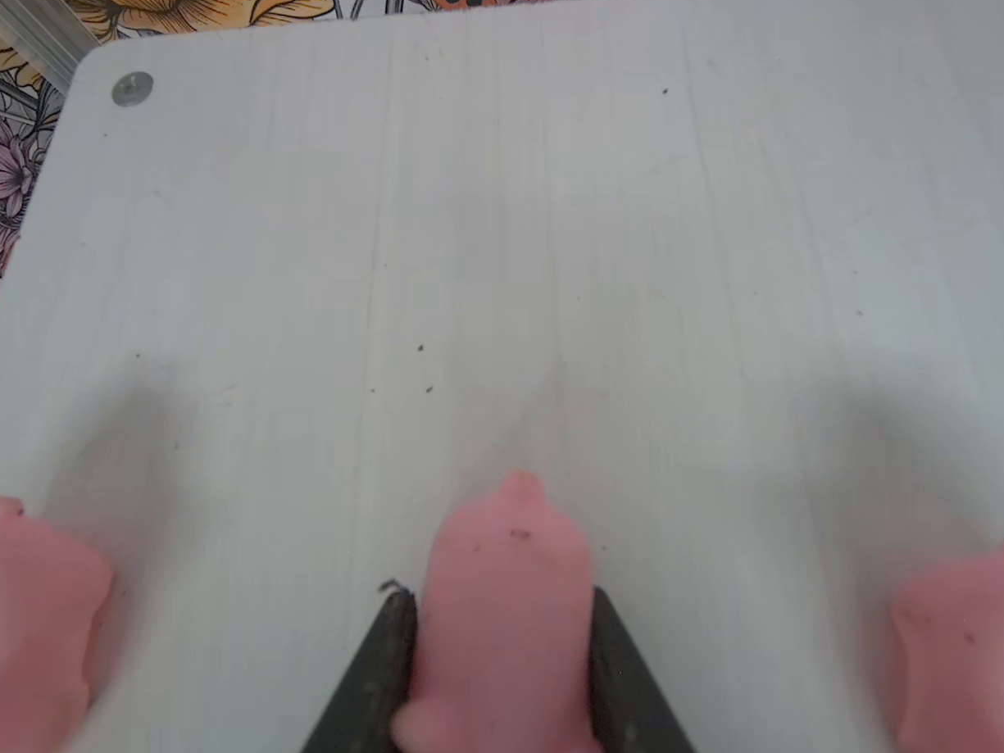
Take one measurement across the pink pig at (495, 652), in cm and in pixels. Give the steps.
Physical size ≈ 2.5 cm
Endpoints: (414, 660), (590, 643)
Apparent size = √((590 − 414)² + (660 − 643)²) = 177 px
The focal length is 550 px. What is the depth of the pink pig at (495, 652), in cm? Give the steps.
Depth = focal length × physical size / apparent size = 550 × 2.5 / 177 = 7.8 cm
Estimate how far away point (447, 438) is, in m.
0.114
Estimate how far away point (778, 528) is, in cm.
10.2
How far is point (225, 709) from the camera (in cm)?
9.9
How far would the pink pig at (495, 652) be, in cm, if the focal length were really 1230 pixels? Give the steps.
Depth = focal length × physical size / apparent size = 1230 × 2.5 / 177 = 17.4 cm
